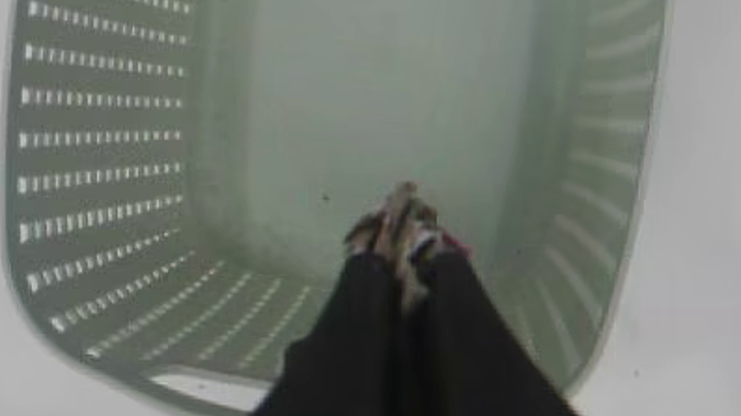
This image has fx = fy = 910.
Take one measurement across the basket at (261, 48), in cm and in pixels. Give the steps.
Real span ≈ 15.9 cm
Edge pixels: (12, 48), (659, 48)
Span in the image = 659 - 12 = 647 px
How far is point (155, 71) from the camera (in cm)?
29.2
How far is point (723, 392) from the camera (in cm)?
28.7
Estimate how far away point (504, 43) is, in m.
0.301
